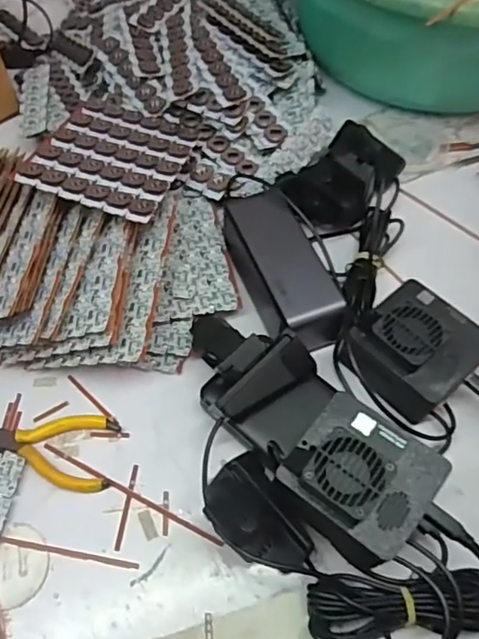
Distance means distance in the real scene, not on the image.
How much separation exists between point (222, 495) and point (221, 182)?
0.944 ft

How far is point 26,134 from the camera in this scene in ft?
1.72

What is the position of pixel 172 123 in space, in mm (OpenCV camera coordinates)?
(-65, -181, 501)

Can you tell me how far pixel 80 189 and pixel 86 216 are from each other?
26 millimetres

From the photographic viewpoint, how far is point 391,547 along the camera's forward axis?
11.74 inches

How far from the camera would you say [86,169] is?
16.61 inches

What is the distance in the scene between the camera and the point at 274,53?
51.0 centimetres

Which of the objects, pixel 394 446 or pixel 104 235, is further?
pixel 104 235

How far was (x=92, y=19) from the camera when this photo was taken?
1.944 ft

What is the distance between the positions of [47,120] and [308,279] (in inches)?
12.68

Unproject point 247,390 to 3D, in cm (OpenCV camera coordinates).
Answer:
(0.4, 4.7, 35.7)

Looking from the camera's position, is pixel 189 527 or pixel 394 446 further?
pixel 189 527

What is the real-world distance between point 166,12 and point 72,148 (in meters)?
0.21

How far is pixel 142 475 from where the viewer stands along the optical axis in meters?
0.38

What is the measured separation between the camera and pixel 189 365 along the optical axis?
42.3 cm

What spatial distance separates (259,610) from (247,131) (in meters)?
0.39

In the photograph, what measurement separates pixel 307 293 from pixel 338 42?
29.9 centimetres

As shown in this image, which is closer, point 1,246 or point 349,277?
point 1,246

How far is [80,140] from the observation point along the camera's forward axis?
0.45 m

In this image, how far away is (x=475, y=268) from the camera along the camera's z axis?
0.50 meters

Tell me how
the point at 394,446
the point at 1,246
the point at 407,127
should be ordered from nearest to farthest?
the point at 394,446 → the point at 1,246 → the point at 407,127

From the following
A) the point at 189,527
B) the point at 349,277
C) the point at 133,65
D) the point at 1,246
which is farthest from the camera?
the point at 133,65

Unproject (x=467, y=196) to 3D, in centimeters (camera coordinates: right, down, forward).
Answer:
(20.4, -11.1, 52.8)
